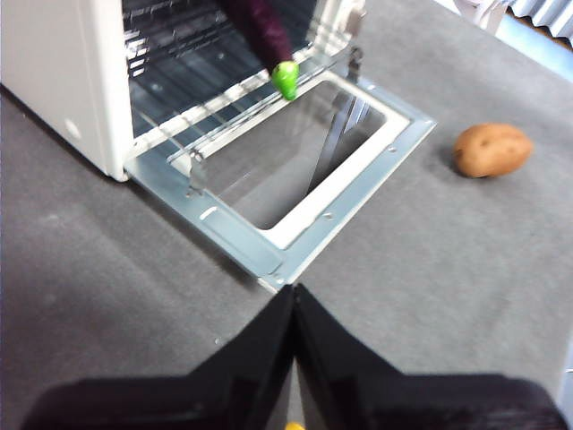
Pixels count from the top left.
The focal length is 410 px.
Prompt: What gripper opening do I need for the potato? Answer in cm. Tell me briefly.
Response: Maybe 6.0 centimetres.

Prompt: Sanity check: how long is the potato really? Answer in cm. Tell me briefly.
Response: Roughly 8.7 centimetres at its longest.

Prompt: Tell me the distance from the viewpoint to the potato. Answer in cm. Answer in a sentence.
Response: The camera is 45.1 centimetres from the potato.

